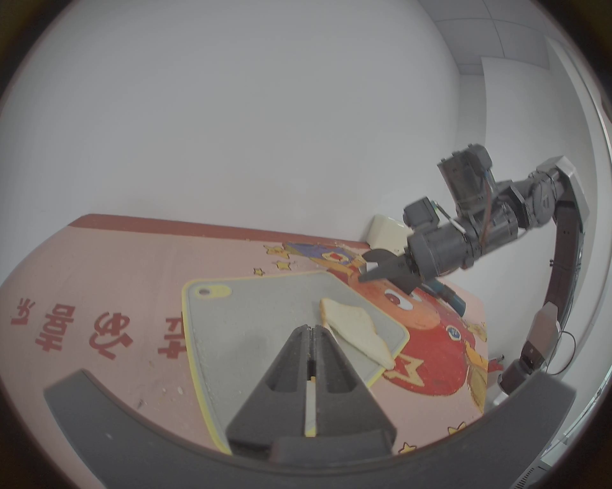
Q1. Less than 100 centimeters from the camera: is that where the spot at pixel 324,251 is? True or false?
A1. true

Q2. How far is it from the spot at pixel 279,192 over to the spot at pixel 193,207? Report lengths in centimetres.
A2. 24.9

Q3. Ranking the spot at pixel 193,207 and the spot at pixel 279,192 by distance from the camera, which comes out farther?
A3. spot at pixel 279,192

Q4. Say the depth of the spot at pixel 335,119. Report lengths in centimetres.
A4. 49.4

Q5. camera to the spot at pixel 222,362 distance pls
Report lengths in centimetres.
A5. 10.8

